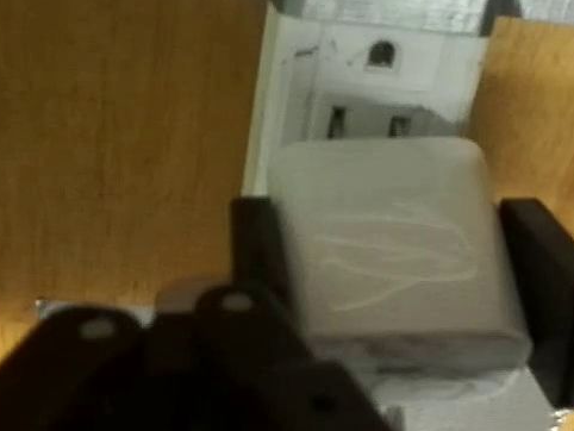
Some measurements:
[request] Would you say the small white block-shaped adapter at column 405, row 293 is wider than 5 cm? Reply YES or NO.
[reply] NO
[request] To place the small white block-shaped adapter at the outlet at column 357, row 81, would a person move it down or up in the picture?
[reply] Up
